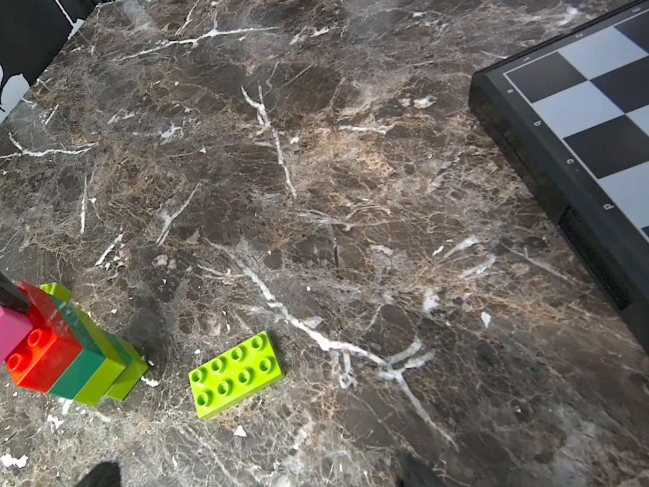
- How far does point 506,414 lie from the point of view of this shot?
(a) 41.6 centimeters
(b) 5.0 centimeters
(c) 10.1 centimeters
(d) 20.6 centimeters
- d
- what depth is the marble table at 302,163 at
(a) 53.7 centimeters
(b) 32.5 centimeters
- b
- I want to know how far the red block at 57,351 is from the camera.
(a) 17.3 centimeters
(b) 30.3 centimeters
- a
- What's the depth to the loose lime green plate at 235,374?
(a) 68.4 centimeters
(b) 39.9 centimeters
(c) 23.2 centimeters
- c
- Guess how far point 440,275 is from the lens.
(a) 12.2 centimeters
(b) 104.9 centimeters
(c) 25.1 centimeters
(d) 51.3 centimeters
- c
